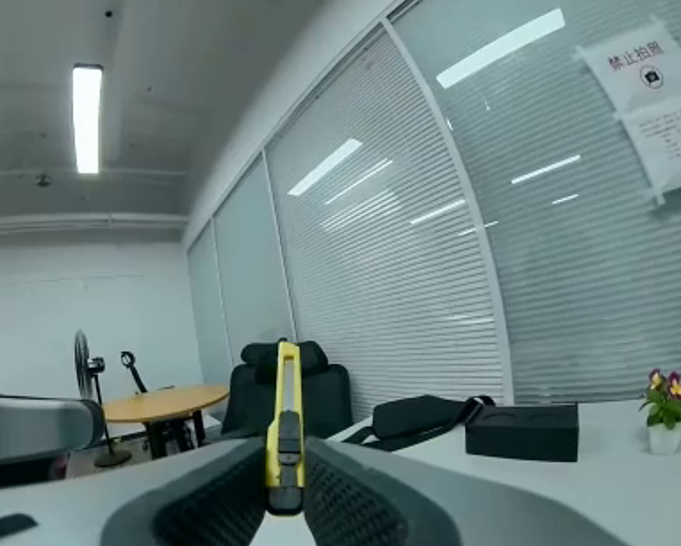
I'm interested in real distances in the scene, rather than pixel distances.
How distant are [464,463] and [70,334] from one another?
141.99 inches

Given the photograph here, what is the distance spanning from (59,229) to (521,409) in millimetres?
3801

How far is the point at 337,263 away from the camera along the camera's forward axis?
4.170ft

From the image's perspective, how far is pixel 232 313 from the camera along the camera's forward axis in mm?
2104

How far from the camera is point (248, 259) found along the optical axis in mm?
1887

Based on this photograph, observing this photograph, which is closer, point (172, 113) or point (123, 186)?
point (172, 113)

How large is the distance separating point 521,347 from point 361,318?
63.2cm

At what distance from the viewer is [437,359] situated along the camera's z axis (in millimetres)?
922

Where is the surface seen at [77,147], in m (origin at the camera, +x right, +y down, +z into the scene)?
(-1.949, -1.074, 1.417)

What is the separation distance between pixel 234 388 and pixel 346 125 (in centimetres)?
150.1

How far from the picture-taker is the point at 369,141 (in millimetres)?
1136

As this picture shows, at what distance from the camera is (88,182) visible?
238.3cm

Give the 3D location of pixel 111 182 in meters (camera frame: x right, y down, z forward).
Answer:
(-2.740, -1.225, 2.555)

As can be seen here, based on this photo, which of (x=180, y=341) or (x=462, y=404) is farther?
(x=180, y=341)

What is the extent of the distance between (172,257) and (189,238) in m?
0.422

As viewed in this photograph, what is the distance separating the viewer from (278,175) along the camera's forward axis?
1610 millimetres

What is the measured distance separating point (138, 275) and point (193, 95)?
2.131 metres

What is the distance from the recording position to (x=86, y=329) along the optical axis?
85.00 inches

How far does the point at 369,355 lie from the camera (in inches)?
44.62

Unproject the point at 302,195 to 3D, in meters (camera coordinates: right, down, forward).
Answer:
(-0.201, -0.428, 1.457)

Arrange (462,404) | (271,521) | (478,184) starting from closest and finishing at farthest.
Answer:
1. (271,521)
2. (462,404)
3. (478,184)

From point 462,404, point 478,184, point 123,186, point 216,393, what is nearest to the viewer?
point 462,404

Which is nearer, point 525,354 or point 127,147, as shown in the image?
point 525,354
